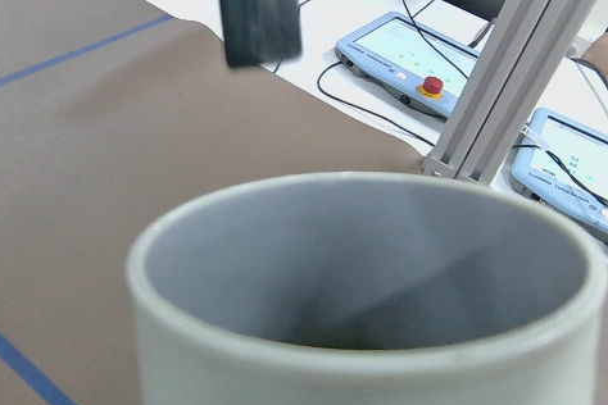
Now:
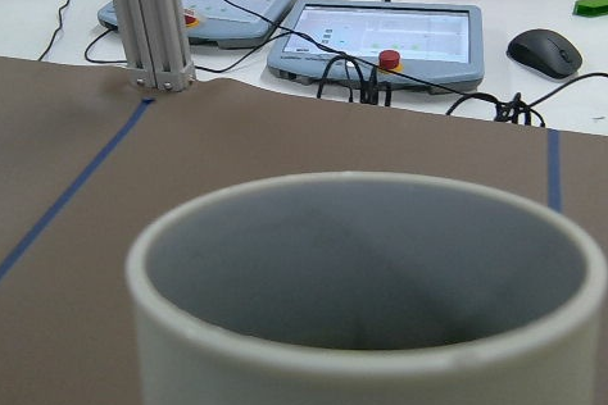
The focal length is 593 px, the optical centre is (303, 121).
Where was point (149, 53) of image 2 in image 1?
[465, 154]
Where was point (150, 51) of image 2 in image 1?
[468, 154]
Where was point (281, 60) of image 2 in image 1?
[528, 177]
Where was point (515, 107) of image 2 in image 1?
out of view
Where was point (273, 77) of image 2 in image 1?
[512, 190]
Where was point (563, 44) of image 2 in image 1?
out of view
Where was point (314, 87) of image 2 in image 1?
hidden
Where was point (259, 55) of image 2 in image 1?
hidden
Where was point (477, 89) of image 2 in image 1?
out of view
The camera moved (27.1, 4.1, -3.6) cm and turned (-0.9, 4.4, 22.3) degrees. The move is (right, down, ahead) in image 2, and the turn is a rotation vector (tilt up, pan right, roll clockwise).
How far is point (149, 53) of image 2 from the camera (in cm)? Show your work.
In image 1: (465, 154)
Lens distortion: small
Without the rotation = (465, 154) rotated by (0.9, -4.4, -22.3) degrees = (417, 90)
Shift in x = 417 - 149 = 268 px
Pixels from centre = 417 - 303 = 114 px
Depth = (focal length * move right - pixels from centre * move ahead) / shift = (593 * 27.1 - 114 * (-3.6)) / 268 = (16070.3 - (-410.4)) / 268 = 16480.7 / 268 = 61.5 cm
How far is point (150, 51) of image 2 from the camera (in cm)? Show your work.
In image 1: (468, 154)
Lens distortion: small
Without the rotation = (468, 154) rotated by (0.9, -4.4, -22.3) degrees = (419, 89)
Shift in x = 419 - 150 = 269 px
Pixels from centre = 419 - 303 = 116 px
Depth = (focal length * move right - pixels from centre * move ahead) / shift = (593 * 27.1 - 116 * (-3.6)) / 269 = (16070.3 - (-417.6)) / 269 = 16487.9 / 269 = 61.3 cm
